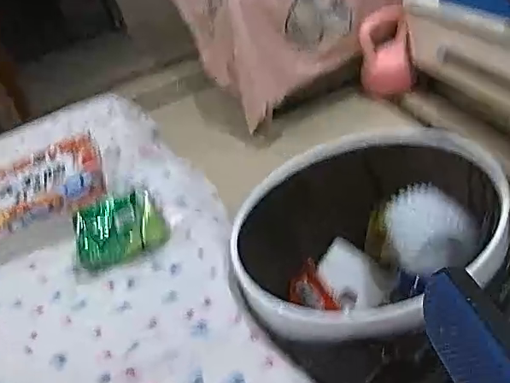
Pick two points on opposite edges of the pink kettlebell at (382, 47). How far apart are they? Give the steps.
Real size ≈ 26.0 cm
Edge pixels: (377, 11), (390, 96)
Size in pixels = √((390 - 377)² + (96 - 11)²) = 86 px
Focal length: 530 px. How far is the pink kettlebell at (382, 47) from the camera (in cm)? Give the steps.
Depth = focal length × real size / size in pixels = 530 × 26.0 / 86 = 160.2 cm
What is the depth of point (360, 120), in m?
1.501
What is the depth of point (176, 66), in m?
2.569
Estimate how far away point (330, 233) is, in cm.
43.8
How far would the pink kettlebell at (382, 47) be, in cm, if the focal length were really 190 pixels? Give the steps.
Depth = focal length × real size / size in pixels = 190 × 26.0 / 86 = 57.4 cm
